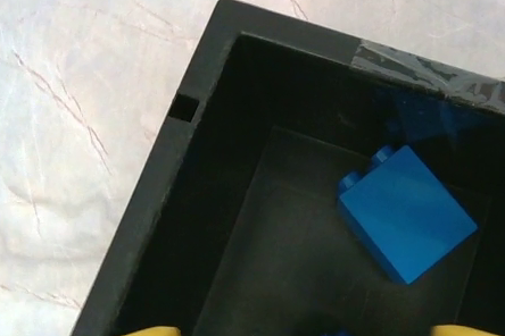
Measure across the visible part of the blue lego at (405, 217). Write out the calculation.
Real size ≈ 3.8 cm
Endpoints: (368, 173), (440, 259)
Size in pixels = √((440 − 368)² + (259 − 173)²) = 112 px
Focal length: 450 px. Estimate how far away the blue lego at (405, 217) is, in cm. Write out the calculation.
Distance from the camera = focal length × real size ÷ size in pixels = 450 × 3.8 ÷ 112 = 15.3 cm
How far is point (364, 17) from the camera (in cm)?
20.7
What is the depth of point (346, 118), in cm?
15.5
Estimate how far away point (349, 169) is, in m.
0.19
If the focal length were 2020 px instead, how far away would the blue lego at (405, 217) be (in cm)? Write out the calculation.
Distance from the camera = focal length × real size ÷ size in pixels = 2020 × 3.8 ÷ 112 = 68.5 cm
